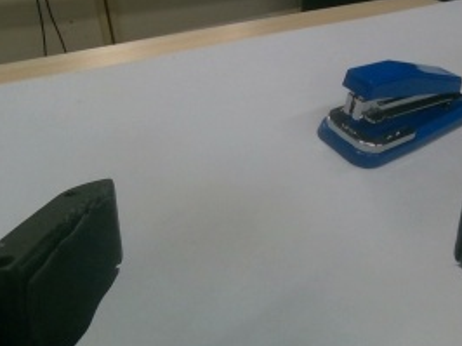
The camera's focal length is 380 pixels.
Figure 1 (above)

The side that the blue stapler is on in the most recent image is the right.
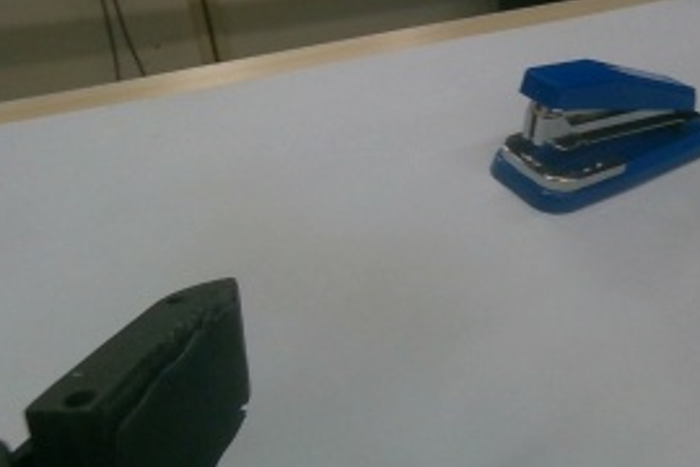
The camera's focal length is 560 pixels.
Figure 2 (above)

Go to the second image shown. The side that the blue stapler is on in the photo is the right.
